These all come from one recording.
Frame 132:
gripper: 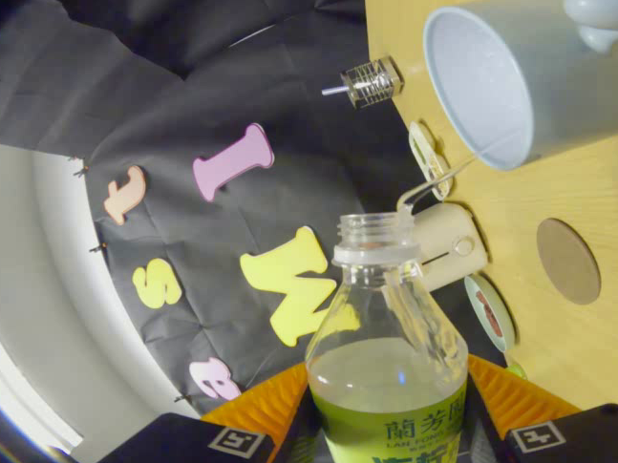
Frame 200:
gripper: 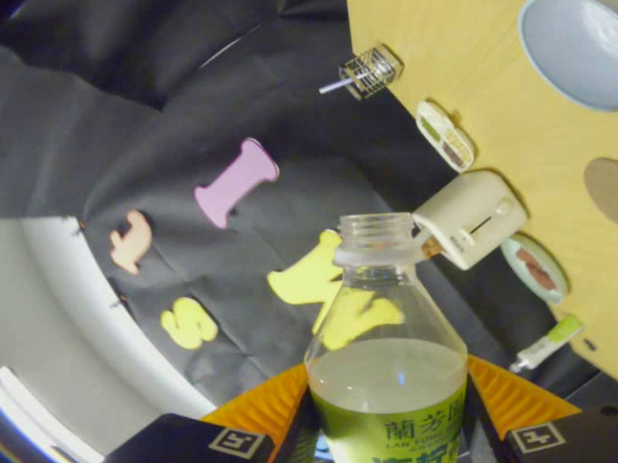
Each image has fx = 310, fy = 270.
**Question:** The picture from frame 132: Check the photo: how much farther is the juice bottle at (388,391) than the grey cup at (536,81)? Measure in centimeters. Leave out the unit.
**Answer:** 3.6

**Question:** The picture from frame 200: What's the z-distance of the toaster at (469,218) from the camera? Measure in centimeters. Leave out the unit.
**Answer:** 46.2

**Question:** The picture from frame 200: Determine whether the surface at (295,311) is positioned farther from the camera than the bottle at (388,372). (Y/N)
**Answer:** Y

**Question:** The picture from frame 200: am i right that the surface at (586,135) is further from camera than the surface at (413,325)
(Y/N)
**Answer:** Y

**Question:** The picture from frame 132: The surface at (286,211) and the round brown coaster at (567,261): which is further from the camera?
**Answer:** surface at (286,211)

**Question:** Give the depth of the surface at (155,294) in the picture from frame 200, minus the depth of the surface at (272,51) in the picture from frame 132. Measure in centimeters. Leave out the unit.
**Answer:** 31.4

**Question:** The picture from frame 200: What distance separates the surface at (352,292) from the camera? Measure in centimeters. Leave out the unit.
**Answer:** 10.7

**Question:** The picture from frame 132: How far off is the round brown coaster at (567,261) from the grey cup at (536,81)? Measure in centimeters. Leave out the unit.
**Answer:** 26.1

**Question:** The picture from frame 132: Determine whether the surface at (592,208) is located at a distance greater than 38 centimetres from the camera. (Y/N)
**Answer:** N

